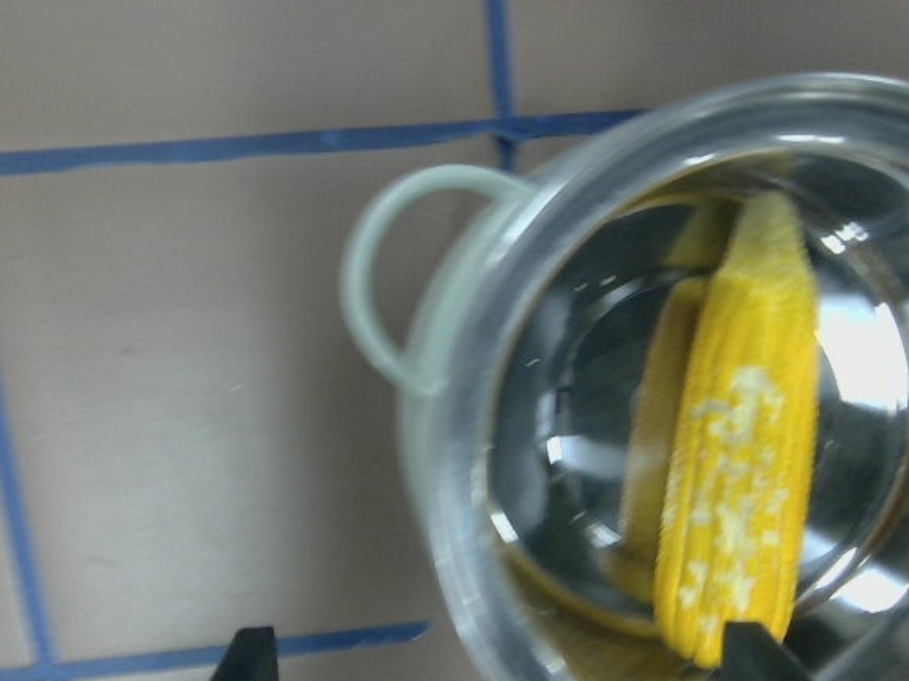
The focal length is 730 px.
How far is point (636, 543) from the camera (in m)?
0.33
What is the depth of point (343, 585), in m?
0.36
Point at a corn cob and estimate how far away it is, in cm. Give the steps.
Location: (741, 460)
Edges: (712, 666), (777, 194)
Span in the image = √((777 − 712)² + (666 − 194)²) = 476 px
True span ≈ 18.9 cm
Distance from the camera = focal length × true span / span in the image = 730 × 18.9 / 476 = 29.0 cm
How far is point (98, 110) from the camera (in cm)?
31.7
